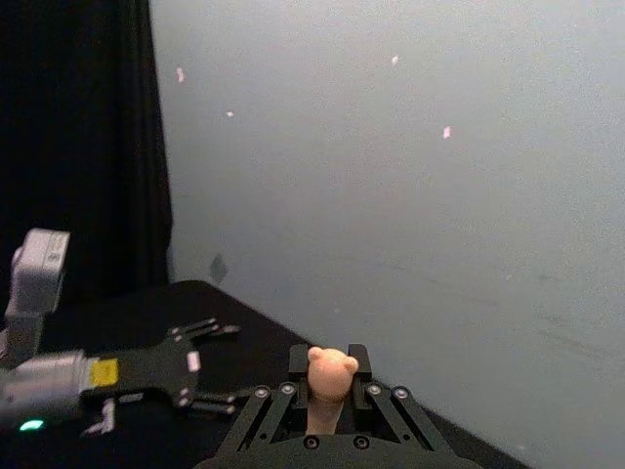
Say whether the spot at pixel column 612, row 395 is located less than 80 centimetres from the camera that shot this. Yes
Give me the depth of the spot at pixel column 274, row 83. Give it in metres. It's 0.633 metres away.
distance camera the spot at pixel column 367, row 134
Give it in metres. 0.525 metres or so.
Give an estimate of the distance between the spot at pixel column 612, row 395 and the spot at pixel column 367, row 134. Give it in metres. It's about 0.396 metres.
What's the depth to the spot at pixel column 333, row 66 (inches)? Estimated at 21.5 inches.
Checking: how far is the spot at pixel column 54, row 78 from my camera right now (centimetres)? That's 80.3 centimetres.
